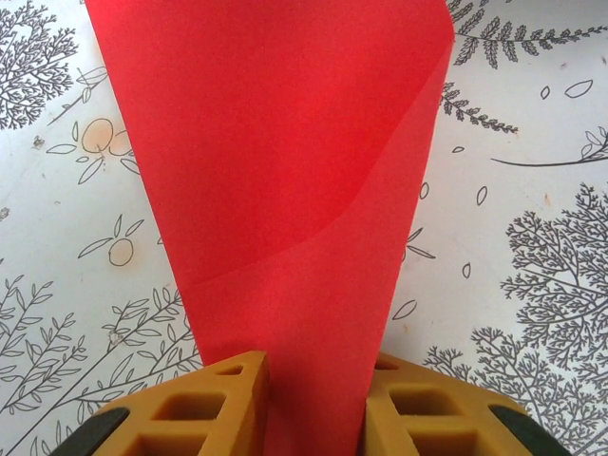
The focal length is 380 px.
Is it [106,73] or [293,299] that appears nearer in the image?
[293,299]

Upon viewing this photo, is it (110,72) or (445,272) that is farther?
(110,72)

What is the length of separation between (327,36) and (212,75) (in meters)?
0.036

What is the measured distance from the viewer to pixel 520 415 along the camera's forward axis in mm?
60

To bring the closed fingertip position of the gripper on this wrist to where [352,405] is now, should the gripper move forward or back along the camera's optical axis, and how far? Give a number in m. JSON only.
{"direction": "back", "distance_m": 0.019}

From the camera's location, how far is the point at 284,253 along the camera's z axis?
99 mm

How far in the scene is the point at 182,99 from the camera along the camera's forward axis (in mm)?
111

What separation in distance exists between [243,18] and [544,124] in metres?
0.094

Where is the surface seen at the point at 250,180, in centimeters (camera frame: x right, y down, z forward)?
(-1.4, -1.3, 10.3)

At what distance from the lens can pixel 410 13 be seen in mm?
112

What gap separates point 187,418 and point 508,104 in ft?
0.383

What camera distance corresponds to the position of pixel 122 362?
104 millimetres

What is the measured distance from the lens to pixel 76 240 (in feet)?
0.378

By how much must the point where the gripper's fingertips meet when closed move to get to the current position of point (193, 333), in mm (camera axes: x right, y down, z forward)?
(-31, -6, 8)

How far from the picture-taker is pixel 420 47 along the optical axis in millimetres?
110

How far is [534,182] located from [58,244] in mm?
142

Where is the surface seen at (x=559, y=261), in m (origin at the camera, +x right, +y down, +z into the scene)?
(0.067, 0.009, 0.096)

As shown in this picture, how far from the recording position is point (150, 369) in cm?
10.2

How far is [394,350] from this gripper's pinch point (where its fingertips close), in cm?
2.3

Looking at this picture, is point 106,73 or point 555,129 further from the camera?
point 106,73

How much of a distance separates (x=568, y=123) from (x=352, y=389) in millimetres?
95

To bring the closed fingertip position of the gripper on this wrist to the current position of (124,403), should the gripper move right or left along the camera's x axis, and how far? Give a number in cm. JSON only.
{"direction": "left", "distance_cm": 3.3}

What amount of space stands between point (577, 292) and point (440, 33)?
0.081m

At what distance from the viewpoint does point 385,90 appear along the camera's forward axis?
0.345ft

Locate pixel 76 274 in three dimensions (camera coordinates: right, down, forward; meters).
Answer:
(-0.068, 0.014, 0.112)
